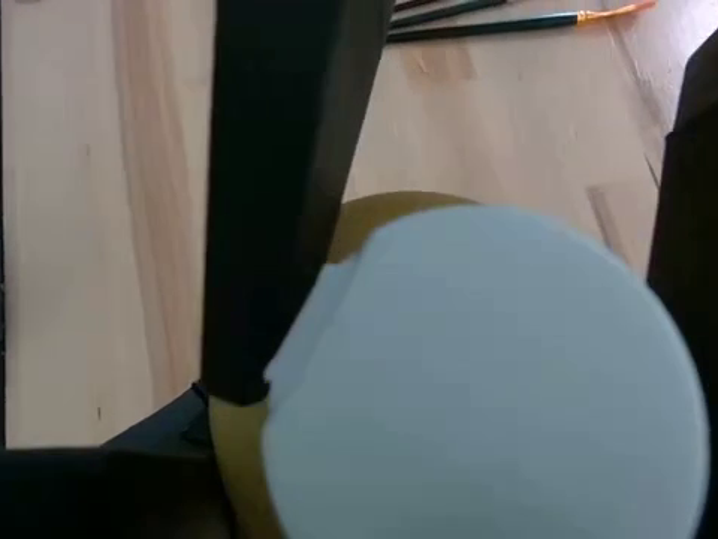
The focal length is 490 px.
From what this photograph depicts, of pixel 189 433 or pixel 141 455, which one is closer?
pixel 141 455

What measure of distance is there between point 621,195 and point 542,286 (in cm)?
26.8

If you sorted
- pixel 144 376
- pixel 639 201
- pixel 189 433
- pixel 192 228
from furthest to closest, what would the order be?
pixel 639 201, pixel 192 228, pixel 144 376, pixel 189 433

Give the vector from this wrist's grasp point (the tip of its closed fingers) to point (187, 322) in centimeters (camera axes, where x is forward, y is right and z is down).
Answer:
(13.3, -9.4, 0.9)

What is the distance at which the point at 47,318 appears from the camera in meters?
0.238

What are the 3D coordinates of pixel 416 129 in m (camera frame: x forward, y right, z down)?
(0.283, 0.033, -0.081)

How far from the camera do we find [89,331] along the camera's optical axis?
0.238 metres

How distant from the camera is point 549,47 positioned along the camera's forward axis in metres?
0.306

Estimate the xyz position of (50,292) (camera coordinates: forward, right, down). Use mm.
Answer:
(241, -156, 12)

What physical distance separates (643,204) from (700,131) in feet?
0.803

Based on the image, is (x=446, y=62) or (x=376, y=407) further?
(x=446, y=62)

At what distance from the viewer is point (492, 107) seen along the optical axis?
0.291 metres

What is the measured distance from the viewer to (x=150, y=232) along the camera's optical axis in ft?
0.831

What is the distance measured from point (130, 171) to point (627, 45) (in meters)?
0.314

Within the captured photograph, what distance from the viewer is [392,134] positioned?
0.281 metres

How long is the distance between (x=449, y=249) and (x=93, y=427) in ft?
0.762

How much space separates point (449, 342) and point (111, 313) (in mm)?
231

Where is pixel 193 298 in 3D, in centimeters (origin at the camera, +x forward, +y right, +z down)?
(24.6, -8.4, 1.5)

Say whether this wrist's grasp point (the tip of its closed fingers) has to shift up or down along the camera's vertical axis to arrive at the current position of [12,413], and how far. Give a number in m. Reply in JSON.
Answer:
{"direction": "down", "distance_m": 0.051}

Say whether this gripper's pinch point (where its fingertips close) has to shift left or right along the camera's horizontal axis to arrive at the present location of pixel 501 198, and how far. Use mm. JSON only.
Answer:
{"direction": "right", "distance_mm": 73}

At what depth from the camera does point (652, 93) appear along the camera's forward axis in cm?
30.3

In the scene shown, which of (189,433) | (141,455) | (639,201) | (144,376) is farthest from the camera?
(639,201)

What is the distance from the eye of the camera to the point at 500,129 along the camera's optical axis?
287 mm

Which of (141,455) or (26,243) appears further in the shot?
(26,243)

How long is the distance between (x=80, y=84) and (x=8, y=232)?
9.3 centimetres

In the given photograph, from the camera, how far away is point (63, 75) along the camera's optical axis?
27.2cm

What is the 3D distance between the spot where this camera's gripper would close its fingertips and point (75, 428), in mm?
192
